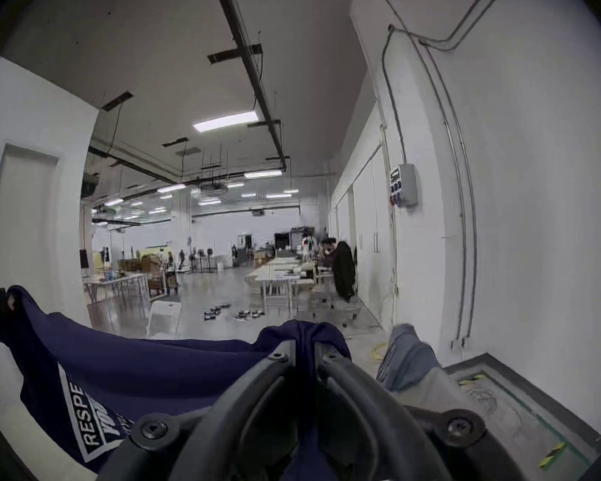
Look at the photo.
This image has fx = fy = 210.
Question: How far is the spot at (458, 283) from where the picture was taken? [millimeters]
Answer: 1226 millimeters

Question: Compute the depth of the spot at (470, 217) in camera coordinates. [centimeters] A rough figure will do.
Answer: 123 centimeters

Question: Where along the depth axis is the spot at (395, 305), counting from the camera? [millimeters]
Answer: 1859 millimeters

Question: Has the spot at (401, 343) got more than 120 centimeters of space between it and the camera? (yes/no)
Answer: no

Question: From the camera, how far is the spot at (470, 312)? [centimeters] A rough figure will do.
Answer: 120 centimeters

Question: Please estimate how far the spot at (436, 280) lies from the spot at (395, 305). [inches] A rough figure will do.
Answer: 29 inches

